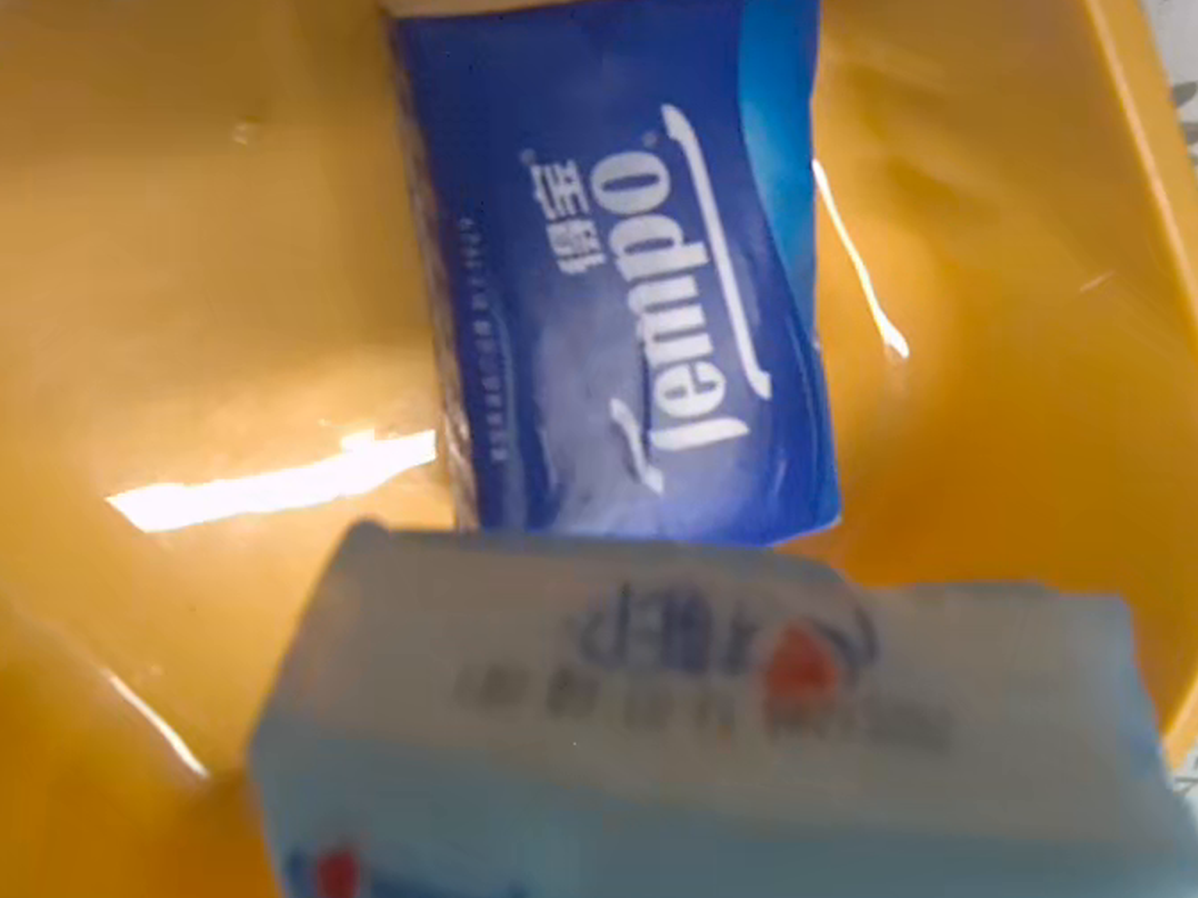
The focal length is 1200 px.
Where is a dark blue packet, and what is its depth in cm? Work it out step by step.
Pixel: (607, 93)
Opposite edges: (430, 280), (813, 240)
Apparent span = √((813 − 430)² + (280 − 240)²) = 385 px
Real span ≈ 4.6 cm
Distance = focal length × real span ÷ apparent span = 1200 × 4.6 ÷ 385 = 14.3 cm
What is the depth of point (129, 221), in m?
0.15
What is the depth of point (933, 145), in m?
0.16
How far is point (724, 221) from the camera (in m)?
0.14
